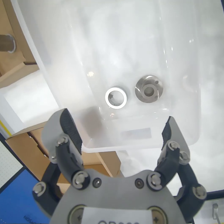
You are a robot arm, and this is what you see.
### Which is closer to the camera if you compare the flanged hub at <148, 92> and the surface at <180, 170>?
It looks like the surface at <180, 170> is nearer.

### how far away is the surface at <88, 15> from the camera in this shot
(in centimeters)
Roughly 18.2 centimeters from the viewpoint.

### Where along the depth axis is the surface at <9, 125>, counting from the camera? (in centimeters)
About 122.7 centimeters.

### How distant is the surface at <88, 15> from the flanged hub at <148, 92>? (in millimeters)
~182 millimeters

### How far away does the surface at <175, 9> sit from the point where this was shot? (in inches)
5.9 inches.

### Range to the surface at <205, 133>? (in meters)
I'd say 0.221 meters.

